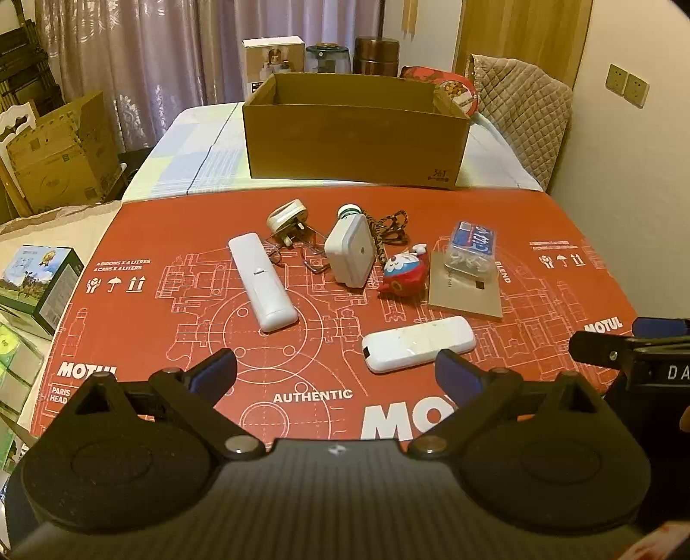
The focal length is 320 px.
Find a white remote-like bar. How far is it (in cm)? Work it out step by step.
Location: (269, 300)
Edge pixels: (245, 288), (277, 274)
Span in pixels = √((277 - 245)² + (288 - 274)²) = 35 px
Actual span ≈ 3.7 cm
Depth = focal length · actual span / span in pixels = 320 · 3.7 / 35 = 33.8 cm
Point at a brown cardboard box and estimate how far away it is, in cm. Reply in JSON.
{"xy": [350, 127], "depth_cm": 42.4}
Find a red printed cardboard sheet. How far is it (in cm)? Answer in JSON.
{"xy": [159, 298], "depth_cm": 32.7}
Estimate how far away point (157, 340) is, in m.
0.291
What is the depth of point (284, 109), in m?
0.402
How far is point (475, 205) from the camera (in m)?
0.476
